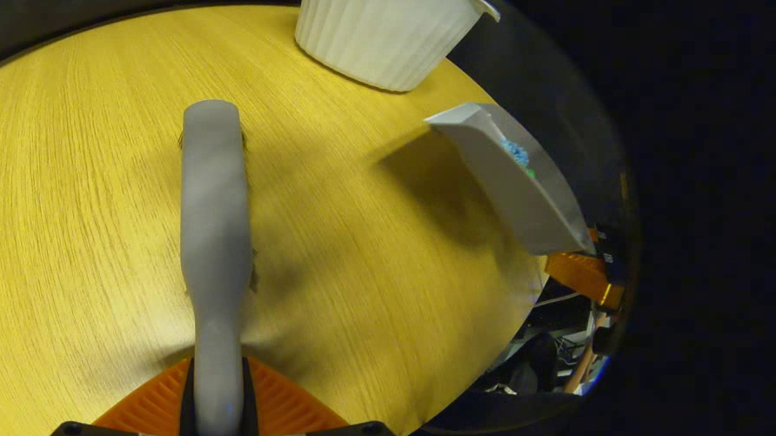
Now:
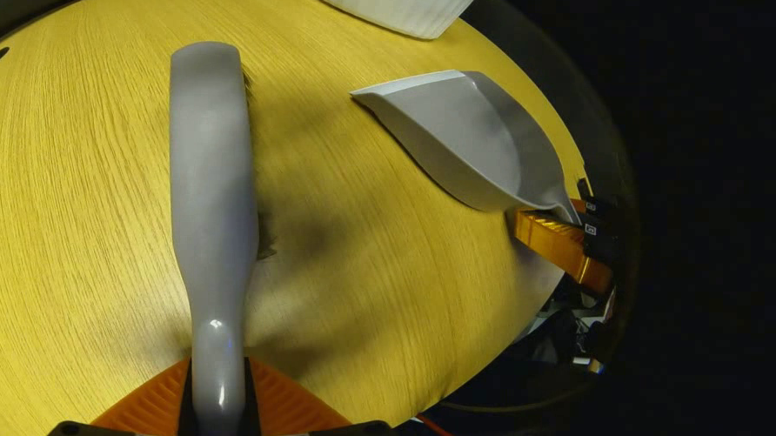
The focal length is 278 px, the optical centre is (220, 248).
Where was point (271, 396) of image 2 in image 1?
on the gripper
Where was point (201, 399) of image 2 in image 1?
on the gripper
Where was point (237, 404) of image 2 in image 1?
on the gripper
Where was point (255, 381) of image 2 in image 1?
on the gripper
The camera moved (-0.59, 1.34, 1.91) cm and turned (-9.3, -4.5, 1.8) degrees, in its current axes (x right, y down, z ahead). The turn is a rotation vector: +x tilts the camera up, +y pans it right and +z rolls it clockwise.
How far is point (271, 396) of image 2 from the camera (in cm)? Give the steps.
Match in image 1: it moves with the camera, so can't triangulate
Estimated depth ≈ 9.6 cm
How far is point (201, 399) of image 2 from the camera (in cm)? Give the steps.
Match in image 1: it moves with the camera, so can't triangulate
Estimated depth ≈ 9.6 cm
